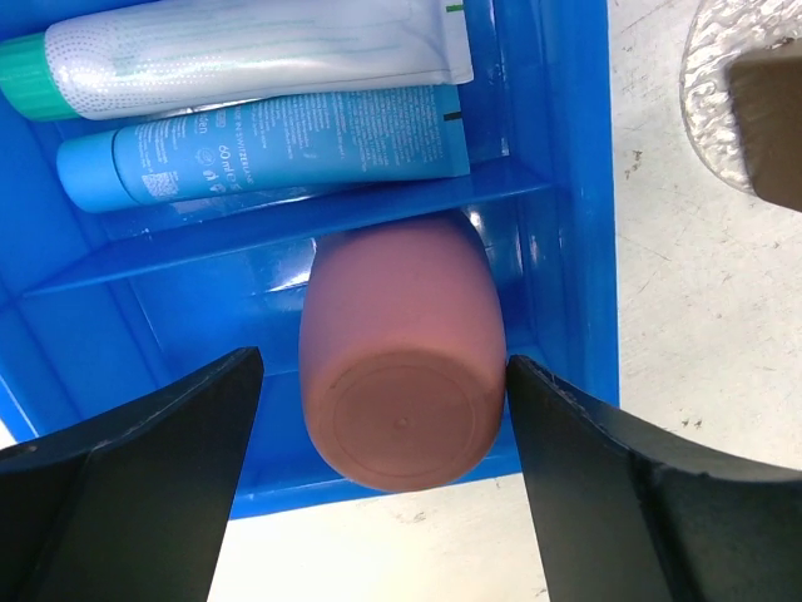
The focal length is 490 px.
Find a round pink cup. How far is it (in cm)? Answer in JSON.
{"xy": [405, 351], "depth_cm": 12.1}
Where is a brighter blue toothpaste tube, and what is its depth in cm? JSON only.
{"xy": [402, 132], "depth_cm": 18.3}
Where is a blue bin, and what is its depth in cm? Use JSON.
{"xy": [120, 301], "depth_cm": 21.7}
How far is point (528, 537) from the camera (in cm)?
30.4
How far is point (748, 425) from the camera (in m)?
0.27
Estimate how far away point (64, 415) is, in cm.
17.4
